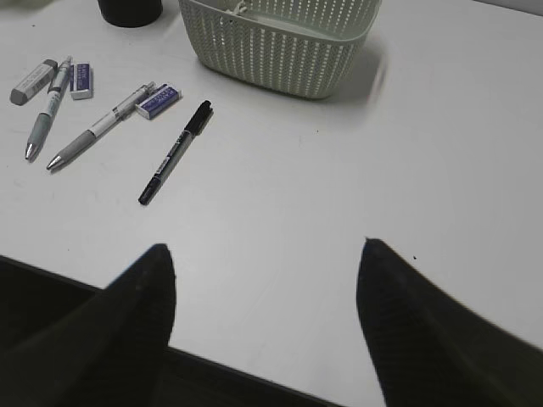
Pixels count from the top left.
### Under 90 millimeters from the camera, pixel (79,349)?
yes

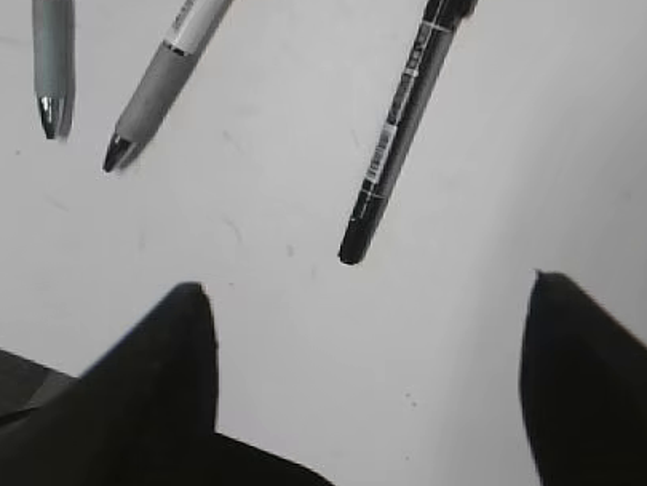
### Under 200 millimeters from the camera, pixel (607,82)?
no

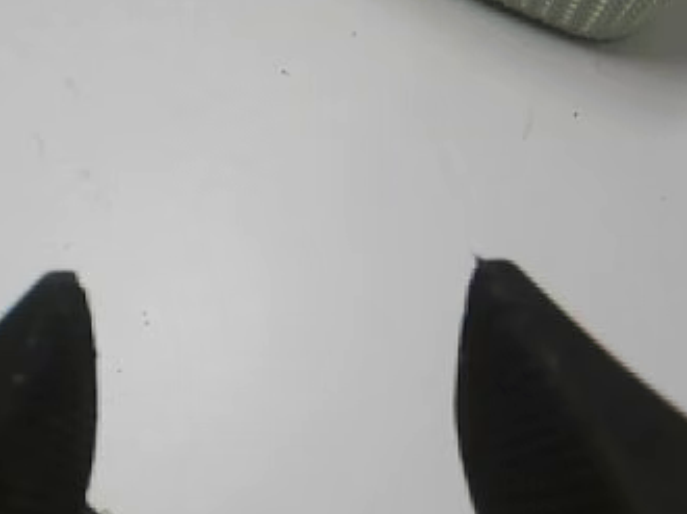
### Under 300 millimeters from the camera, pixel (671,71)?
no

